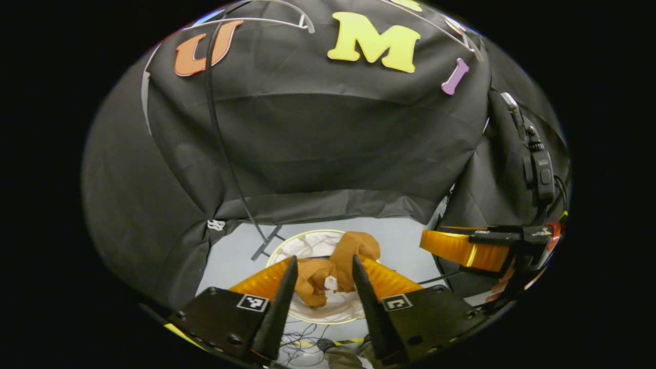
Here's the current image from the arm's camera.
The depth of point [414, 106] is 50 centimetres.
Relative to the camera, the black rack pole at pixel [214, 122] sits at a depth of 32 centimetres.
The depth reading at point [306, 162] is 68 centimetres.
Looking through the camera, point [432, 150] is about 67 centimetres away.
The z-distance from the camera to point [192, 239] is 77 centimetres.
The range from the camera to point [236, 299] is 6 centimetres.
